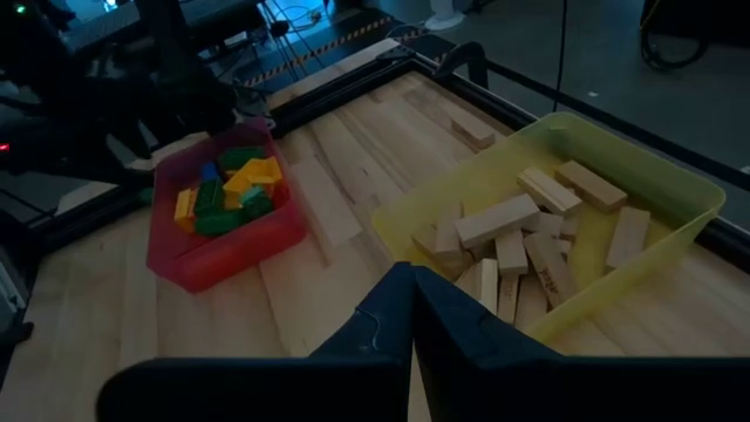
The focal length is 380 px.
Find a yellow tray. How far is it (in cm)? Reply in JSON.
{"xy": [683, 199], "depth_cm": 33.6}
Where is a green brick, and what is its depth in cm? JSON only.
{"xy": [209, 199], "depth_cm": 51.9}
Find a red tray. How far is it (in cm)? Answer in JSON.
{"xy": [193, 259], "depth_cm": 44.1}
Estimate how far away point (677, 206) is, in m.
0.344
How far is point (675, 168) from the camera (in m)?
0.332
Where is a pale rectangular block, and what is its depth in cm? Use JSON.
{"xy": [504, 217], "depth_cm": 35.3}
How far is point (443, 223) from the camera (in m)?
0.395
